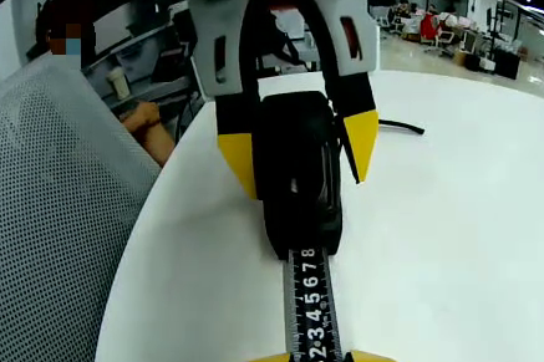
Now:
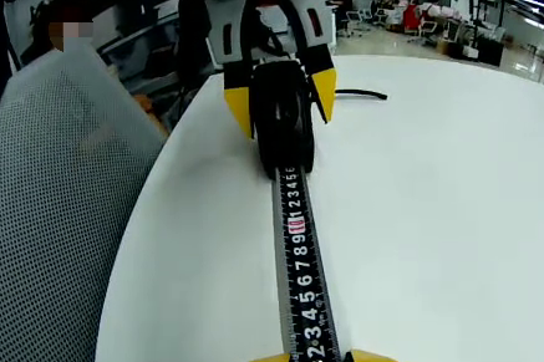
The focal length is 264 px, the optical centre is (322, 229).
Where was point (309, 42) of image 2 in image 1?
[341, 68]
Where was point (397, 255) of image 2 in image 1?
out of view
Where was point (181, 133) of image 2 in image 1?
[175, 167]
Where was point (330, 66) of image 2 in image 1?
[371, 107]
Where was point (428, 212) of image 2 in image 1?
[476, 312]
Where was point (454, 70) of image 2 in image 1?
[487, 93]
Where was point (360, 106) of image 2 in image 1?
[392, 143]
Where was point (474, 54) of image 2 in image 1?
[491, 66]
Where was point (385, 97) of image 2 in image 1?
[420, 132]
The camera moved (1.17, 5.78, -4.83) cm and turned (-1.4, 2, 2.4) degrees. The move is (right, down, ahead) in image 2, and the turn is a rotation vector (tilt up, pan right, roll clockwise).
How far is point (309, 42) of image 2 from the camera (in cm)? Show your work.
In image 1: (341, 68)
Lens distortion: too large to triangulate
Depth by eye ≈ 16.6 cm
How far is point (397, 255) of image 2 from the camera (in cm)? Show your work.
In image 1: out of view, so can't triangulate
Depth by eye ≈ 16.8 cm
